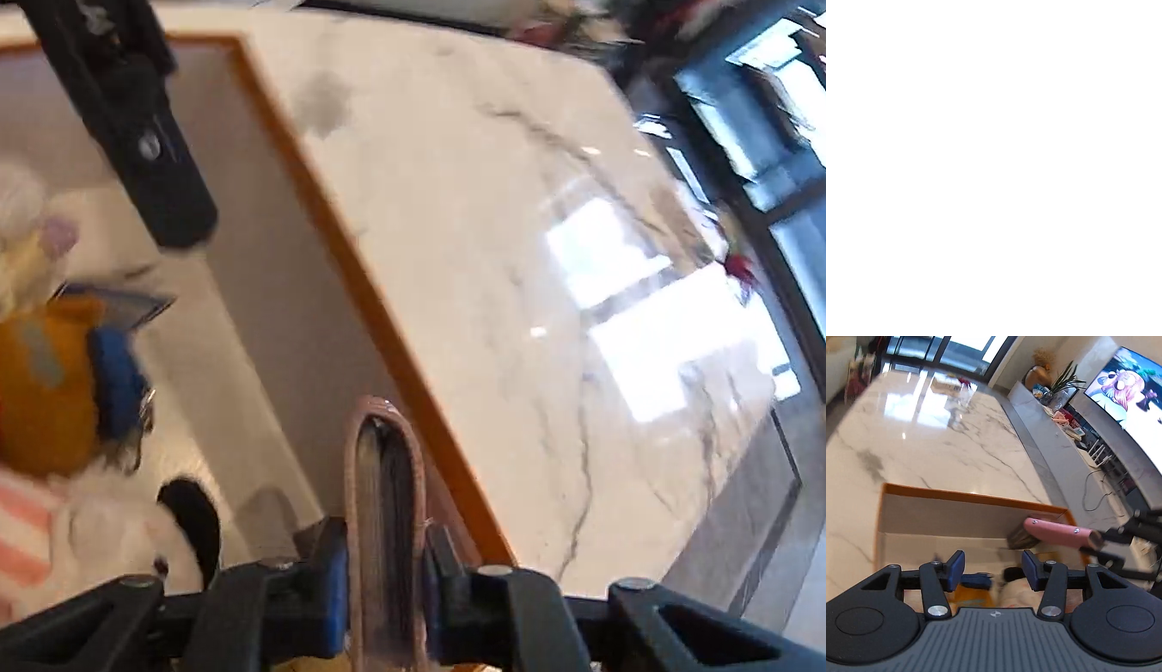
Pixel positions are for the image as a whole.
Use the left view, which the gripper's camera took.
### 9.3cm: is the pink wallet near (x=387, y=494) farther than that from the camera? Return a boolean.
true

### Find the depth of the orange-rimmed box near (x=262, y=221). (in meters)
0.295m

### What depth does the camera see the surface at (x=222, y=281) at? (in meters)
0.337m

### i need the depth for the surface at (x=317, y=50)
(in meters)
0.509m

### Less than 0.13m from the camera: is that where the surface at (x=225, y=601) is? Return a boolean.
true

